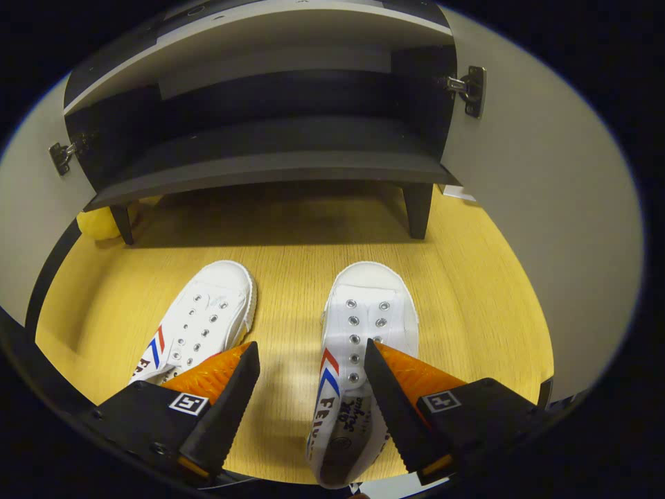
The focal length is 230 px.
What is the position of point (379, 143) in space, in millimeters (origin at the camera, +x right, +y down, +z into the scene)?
(58, -141, 229)

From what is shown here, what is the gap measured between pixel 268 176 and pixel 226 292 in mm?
139

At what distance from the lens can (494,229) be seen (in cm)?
31.7

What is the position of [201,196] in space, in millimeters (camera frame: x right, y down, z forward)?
(-254, -121, 365)

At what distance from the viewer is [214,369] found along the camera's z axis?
95 mm

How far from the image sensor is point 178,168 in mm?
198

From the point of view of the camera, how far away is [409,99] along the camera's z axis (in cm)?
26.0

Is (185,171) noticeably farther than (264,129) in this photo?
No

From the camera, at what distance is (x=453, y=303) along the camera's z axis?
23.2 centimetres

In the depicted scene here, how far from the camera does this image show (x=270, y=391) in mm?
167

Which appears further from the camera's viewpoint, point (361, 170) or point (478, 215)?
point (478, 215)

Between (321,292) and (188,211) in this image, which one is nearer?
(321,292)

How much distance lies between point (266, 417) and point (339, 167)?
0.279 m

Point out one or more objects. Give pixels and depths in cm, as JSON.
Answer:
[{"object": "table", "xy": [282, 263], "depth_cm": 26.7}]

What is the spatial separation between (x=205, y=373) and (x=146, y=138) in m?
0.486

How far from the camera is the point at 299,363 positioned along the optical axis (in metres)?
0.189

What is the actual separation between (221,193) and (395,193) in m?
0.323

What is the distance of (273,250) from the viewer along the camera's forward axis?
28.1cm
